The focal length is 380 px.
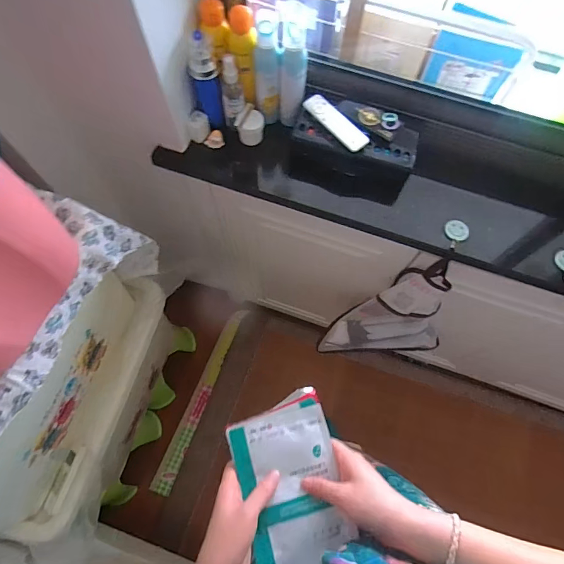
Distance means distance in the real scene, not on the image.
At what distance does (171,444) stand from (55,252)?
1.065m

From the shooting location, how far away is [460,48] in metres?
0.771

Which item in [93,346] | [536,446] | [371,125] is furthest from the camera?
[536,446]

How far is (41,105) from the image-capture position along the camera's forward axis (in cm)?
73.2

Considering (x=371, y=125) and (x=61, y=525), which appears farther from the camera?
(x=61, y=525)

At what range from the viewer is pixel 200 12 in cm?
62.0

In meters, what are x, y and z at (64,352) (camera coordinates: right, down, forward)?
(-0.358, 0.116, 0.631)

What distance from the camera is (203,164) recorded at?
30.64 inches

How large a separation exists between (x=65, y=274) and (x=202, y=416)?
100.8cm

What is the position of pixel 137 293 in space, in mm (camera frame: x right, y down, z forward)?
(-331, 26, 878)

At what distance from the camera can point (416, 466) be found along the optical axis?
138.7cm

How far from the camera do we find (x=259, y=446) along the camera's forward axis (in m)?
0.465

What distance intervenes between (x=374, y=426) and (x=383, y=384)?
161 mm

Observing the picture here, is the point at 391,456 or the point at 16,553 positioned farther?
the point at 391,456

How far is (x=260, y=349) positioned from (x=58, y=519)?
32.54 inches

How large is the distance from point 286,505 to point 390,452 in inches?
44.25

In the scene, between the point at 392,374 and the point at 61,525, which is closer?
the point at 61,525

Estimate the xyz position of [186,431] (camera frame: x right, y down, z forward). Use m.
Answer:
(-0.345, 0.539, 1.375)

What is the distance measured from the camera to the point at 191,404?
4.624 feet

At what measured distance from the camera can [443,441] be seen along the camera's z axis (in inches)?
54.06

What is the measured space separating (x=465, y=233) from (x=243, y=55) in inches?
19.02

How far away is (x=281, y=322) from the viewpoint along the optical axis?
4.894 ft

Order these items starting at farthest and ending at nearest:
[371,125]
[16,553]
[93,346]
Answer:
[16,553]
[93,346]
[371,125]
